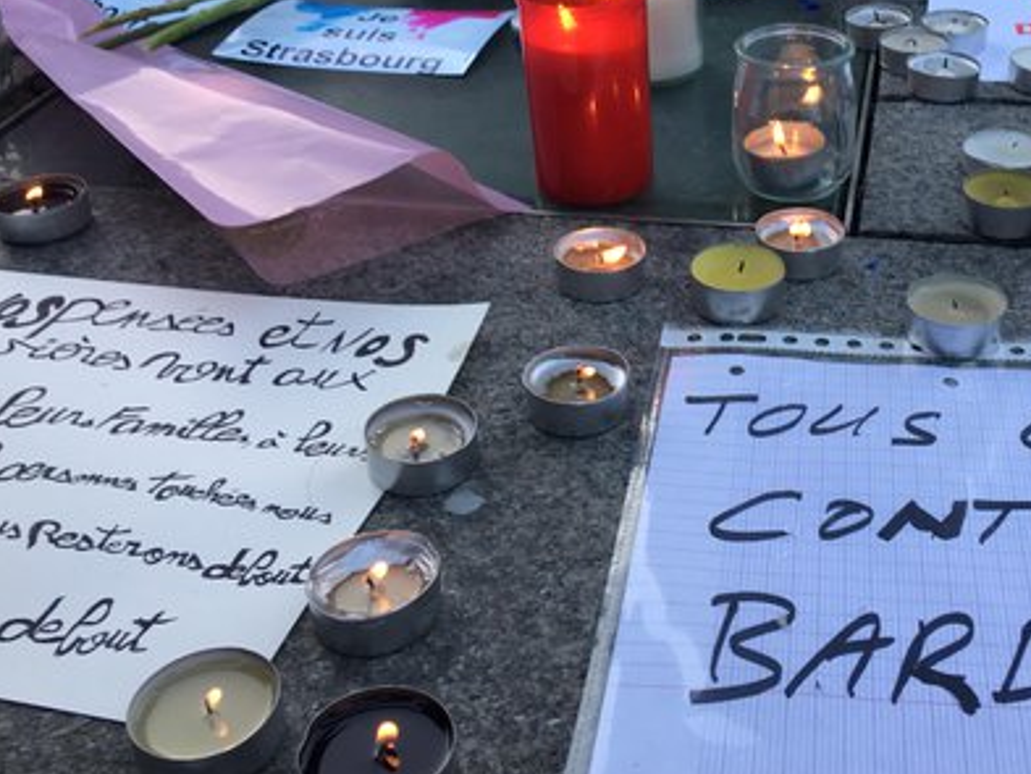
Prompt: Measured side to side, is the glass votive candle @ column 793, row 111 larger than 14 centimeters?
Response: No.

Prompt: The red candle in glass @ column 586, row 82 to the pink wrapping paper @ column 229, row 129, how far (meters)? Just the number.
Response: 0.165

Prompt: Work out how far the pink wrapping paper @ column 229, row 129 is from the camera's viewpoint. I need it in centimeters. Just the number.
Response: 99.3

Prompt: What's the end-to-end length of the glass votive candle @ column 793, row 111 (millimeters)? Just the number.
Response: 82

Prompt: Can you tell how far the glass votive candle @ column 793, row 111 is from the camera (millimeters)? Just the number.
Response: 1018

